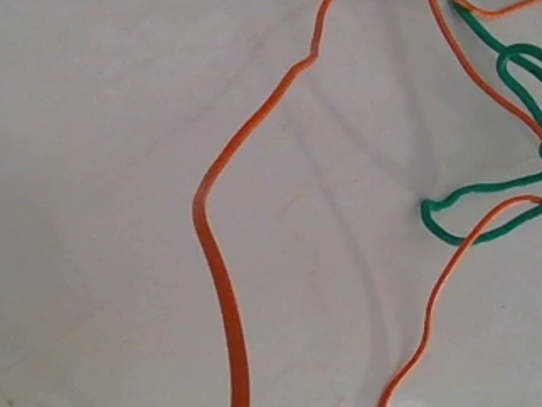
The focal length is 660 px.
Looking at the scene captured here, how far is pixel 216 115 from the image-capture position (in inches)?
6.60

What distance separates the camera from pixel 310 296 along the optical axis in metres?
0.18

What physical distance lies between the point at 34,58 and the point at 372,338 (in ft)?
0.38

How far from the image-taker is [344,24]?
183mm

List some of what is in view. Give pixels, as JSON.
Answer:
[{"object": "orange cable", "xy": [231, 315]}]

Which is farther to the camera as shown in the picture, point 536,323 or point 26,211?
point 536,323

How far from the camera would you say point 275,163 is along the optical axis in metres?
0.17

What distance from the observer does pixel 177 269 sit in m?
0.16

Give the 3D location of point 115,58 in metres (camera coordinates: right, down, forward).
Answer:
(-0.038, -0.035, 0.158)

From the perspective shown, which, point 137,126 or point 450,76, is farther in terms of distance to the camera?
point 450,76

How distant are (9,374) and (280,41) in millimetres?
106

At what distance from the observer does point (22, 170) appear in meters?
0.15

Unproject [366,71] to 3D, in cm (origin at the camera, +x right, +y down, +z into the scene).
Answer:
(2.6, -3.6, 18.5)

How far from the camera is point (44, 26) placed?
0.496 feet

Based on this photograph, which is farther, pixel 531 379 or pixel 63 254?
pixel 531 379

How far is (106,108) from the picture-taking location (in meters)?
0.16

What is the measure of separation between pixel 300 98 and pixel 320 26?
2.1cm

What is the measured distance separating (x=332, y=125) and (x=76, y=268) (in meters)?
0.08
